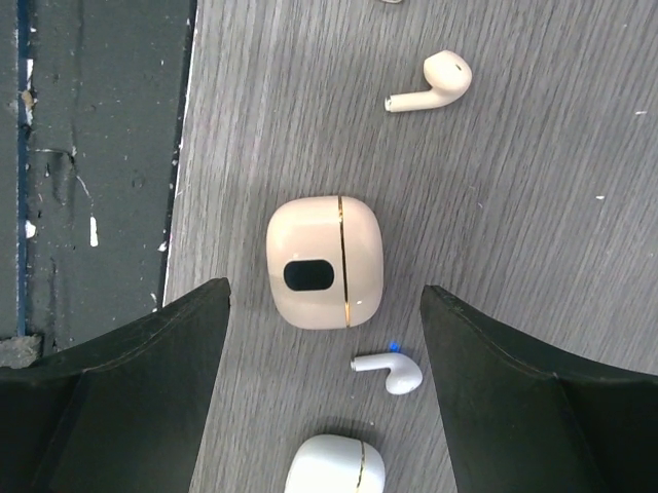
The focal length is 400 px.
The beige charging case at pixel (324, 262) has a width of 1.7 inches.
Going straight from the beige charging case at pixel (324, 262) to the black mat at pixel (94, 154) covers 4.0 inches.
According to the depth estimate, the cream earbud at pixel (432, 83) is 5.7 inches from the camera.
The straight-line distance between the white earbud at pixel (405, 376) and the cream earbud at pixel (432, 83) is 4.8 inches.
